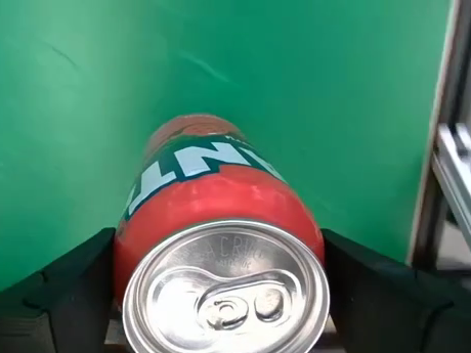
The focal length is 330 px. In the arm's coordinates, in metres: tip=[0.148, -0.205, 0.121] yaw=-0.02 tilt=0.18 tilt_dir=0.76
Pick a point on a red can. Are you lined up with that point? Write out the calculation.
Red can: at (220, 255)
Spot straight below the gripper: (217, 245)
Gap right in the picture ≈ -0.004 m
Gap up in the picture ≈ 0.008 m (as if seen from straight overhead; perspective puts the point's pixel below the landing spot)
Picture right, in the arm's axes = (cos(yaw), sin(yaw)) = (cos(-0.02), sin(-0.02)) = (1.000, -0.020)
Picture up, in the arm's axes = (-sin(yaw), cos(yaw)) = (0.020, 1.000)
Move = gap right × picture right + gap up × picture up = -0.004 × (1.000, -0.020) + 0.008 × (0.020, 1.000) = (-0.004, 0.008) m
Target = tip + move = (0.148, -0.205) + (-0.004, 0.008) = (0.144, -0.197) m
Distance to move = √((-0.004)² + 0.008²) = 0.009 m
Lined up (within 0.02 m)? 0.009 < 0.02, so yes
